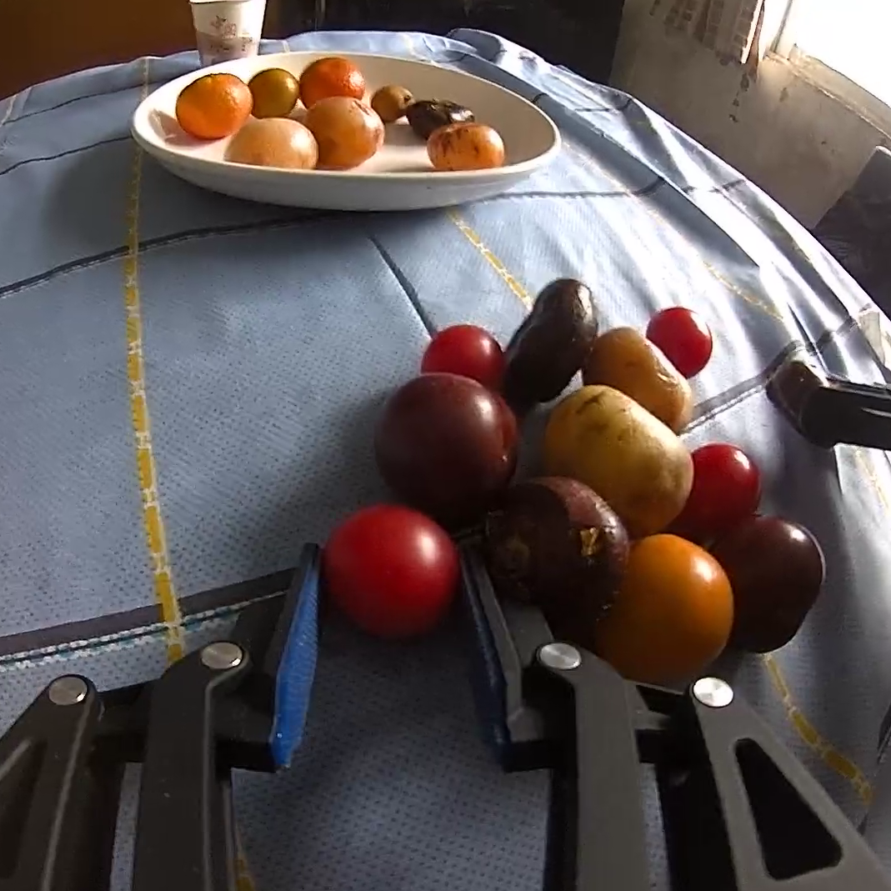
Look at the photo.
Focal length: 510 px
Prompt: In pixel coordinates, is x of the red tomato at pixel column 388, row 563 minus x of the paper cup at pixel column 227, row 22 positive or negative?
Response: positive

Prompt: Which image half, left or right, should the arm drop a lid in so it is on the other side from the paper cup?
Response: right

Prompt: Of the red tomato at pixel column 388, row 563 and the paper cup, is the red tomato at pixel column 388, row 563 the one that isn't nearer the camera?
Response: no

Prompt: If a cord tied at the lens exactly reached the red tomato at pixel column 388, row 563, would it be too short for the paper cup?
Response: yes

